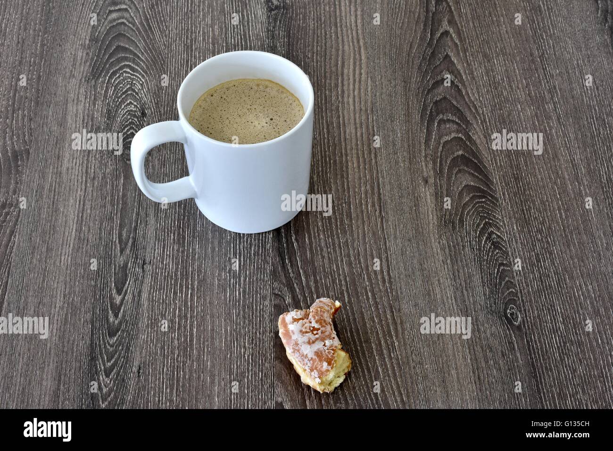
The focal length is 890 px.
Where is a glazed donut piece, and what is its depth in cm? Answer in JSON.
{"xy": [314, 345], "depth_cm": 53.4}
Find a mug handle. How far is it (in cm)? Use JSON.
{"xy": [141, 153], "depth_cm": 53.4}
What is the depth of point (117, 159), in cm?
62.4
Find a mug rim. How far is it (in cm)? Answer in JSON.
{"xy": [252, 145], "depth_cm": 51.5}
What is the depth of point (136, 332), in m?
0.56
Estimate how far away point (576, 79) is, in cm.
66.6
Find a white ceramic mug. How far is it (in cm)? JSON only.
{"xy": [229, 165], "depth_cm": 52.8}
